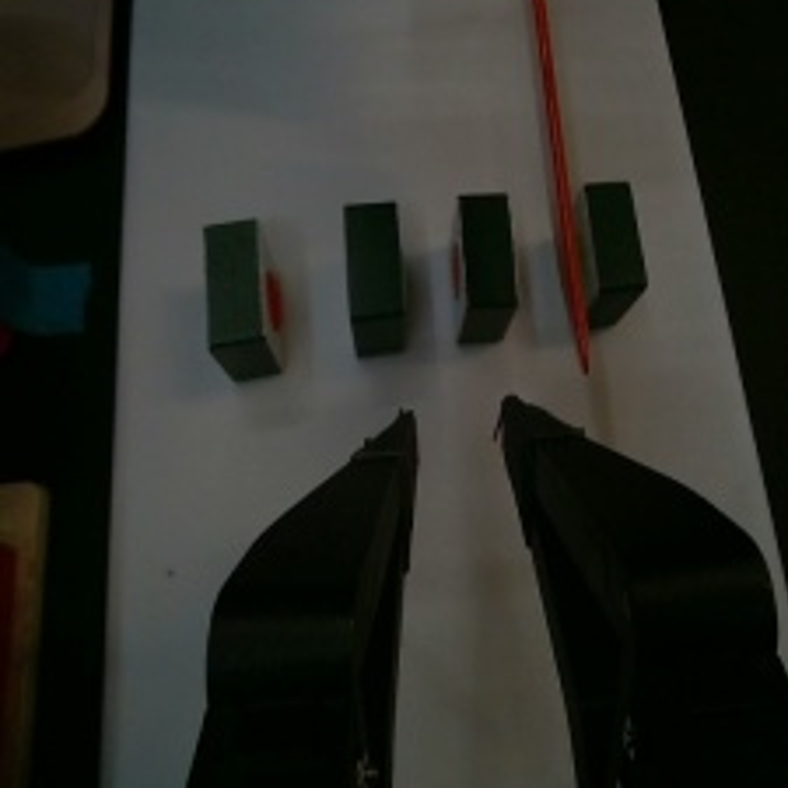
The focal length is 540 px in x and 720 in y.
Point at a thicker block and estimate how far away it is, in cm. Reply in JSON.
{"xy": [611, 243], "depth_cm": 20.1}
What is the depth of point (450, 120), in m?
0.245
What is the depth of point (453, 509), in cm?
20.8
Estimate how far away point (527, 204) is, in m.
0.239
